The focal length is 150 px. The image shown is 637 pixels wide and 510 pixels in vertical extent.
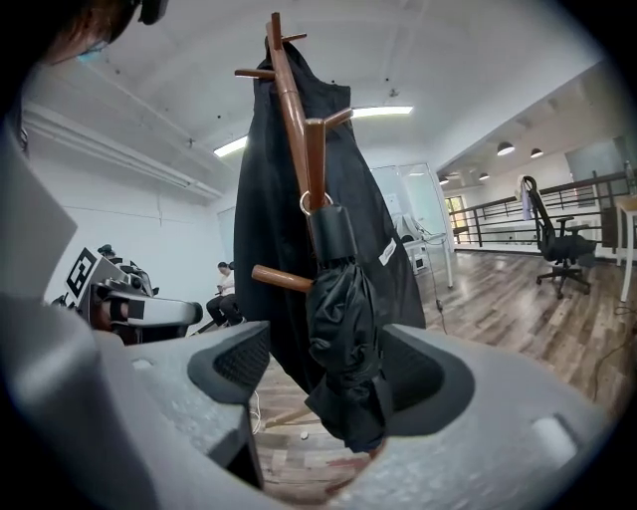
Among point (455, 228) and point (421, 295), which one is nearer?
point (421, 295)

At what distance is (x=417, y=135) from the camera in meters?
2.943

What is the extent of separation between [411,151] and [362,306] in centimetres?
456.6

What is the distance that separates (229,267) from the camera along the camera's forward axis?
9.134 ft

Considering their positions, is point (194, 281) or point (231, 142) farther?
point (194, 281)

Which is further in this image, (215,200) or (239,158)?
(215,200)

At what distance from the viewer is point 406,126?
2.688 metres

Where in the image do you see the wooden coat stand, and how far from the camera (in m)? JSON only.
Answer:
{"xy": [294, 121], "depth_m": 0.178}

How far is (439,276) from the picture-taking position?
2.169 meters

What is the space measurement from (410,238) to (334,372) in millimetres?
2015

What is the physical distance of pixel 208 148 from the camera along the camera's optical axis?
227.9 centimetres

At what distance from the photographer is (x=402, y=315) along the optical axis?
20.8 cm

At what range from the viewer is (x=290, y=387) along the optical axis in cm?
103.1

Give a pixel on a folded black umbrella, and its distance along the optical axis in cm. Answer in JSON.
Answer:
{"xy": [344, 328], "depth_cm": 11.6}

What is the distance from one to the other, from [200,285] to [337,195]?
3430mm

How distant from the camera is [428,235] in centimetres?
172.4

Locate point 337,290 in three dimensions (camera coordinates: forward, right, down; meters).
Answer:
(0.121, 0.014, 0.031)

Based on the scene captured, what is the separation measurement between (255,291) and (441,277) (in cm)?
284.5

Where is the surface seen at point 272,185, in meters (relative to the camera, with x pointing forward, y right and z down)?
(0.252, -0.087, -0.121)
